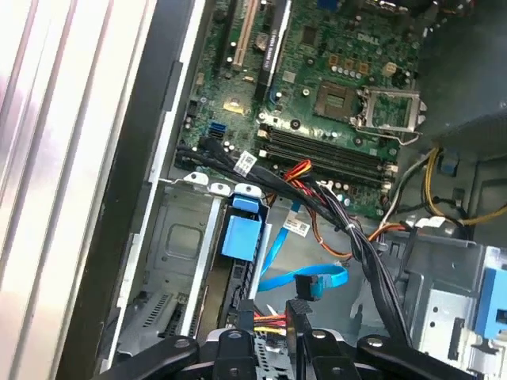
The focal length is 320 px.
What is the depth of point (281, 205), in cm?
35.4
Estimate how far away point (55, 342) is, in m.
0.340
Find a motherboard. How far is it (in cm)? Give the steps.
Location: (302, 79)
Endpoints: (205, 42), (415, 127)
Span in pixels = sqrt((415 - 205)**2 + (127 - 42)**2) = 227 px
True span ~ 24.9 cm
Distance from the camera = focal length * true span / span in pixels = 320 * 24.9 / 227 = 35.1 cm
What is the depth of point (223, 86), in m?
0.347
